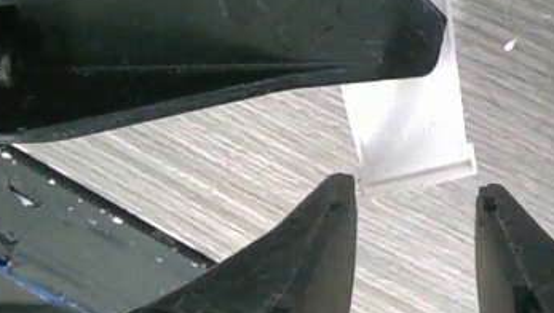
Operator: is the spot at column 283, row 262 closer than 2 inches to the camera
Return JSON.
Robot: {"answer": false}
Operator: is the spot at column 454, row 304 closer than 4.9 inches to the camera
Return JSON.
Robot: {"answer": false}
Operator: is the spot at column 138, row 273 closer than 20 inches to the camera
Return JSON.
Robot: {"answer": true}
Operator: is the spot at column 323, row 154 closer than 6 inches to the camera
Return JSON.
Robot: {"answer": false}
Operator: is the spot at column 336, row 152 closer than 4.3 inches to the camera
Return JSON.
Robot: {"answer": false}
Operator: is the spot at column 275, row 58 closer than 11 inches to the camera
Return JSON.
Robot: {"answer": true}
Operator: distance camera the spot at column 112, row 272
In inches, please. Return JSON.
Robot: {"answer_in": 12.2}
